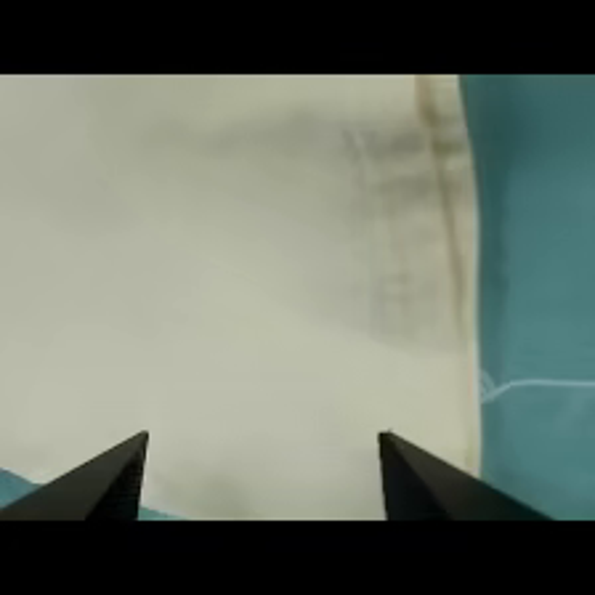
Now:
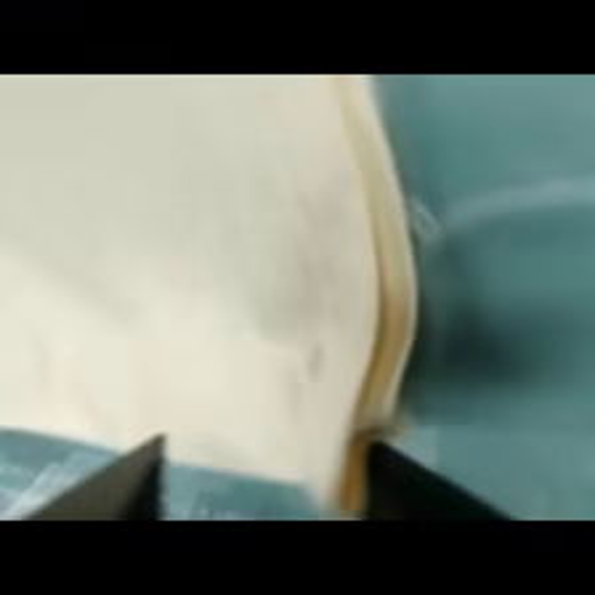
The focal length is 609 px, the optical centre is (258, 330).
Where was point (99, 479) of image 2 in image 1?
on the gripper
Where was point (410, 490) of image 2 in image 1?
on the gripper
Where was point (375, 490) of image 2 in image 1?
on the gripper
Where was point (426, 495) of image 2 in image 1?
on the gripper
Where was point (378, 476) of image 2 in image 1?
on the gripper
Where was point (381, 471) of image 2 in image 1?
on the gripper
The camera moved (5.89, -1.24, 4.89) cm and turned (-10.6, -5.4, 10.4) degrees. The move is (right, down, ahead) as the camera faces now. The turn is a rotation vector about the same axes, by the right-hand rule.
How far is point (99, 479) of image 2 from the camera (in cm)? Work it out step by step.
In image 1: it moves with the camera, so can't triangulate
Estimated depth ~ 15.4 cm
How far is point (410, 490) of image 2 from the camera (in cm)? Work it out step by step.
In image 1: it moves with the camera, so can't triangulate
Estimated depth ~ 15.1 cm
